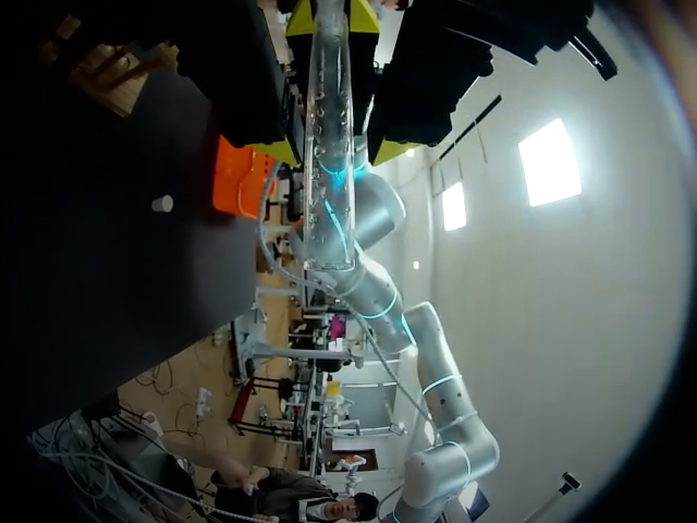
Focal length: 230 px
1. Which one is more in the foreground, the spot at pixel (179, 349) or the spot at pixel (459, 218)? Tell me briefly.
That would be the spot at pixel (179, 349).
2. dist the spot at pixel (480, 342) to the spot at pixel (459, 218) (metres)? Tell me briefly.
roughly 1.64 m
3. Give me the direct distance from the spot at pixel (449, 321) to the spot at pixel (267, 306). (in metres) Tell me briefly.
Estimated: 2.70 m.
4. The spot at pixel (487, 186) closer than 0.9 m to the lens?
no
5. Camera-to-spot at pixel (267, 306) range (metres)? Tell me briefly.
About 3.10 m.
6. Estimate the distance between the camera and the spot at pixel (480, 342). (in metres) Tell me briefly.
2.20 m, roughly.
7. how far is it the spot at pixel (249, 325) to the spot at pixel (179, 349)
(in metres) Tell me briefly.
I get 2.03 m.
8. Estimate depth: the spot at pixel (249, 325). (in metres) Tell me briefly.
Somewhere near 2.11 m.
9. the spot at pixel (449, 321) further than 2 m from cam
yes
